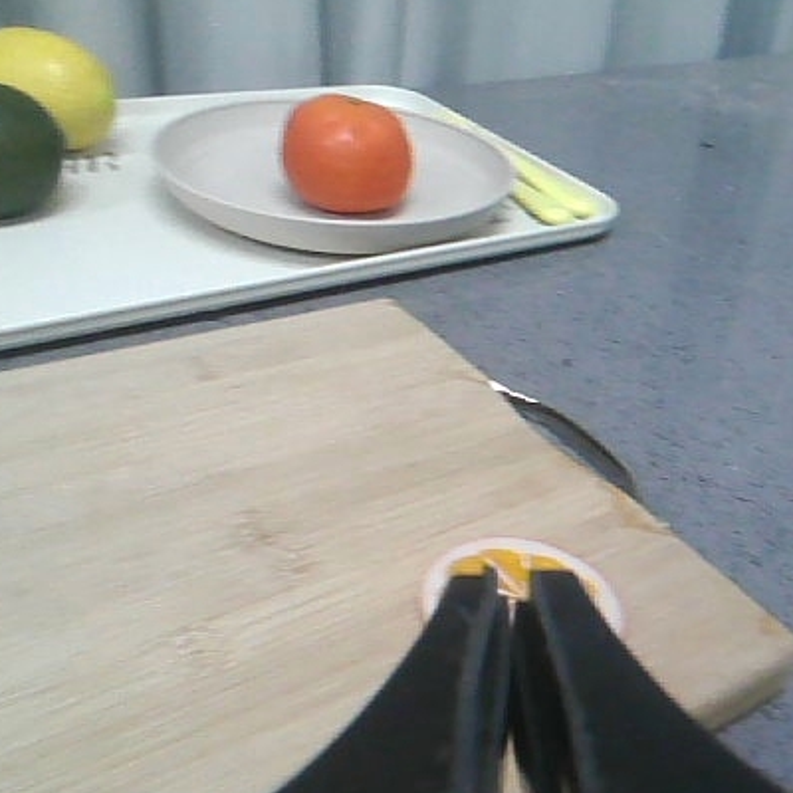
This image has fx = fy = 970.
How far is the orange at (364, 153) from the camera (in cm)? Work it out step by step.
True size ≈ 6.8 cm
Edge pixels: (282, 153), (411, 153)
Size in pixels = 411 − 282 = 129 px
Depth = focal length × true size / size in pixels = 970 × 6.8 / 129 = 51.1 cm
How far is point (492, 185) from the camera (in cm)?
58.3
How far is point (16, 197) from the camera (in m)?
0.476
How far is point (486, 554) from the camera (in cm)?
29.8
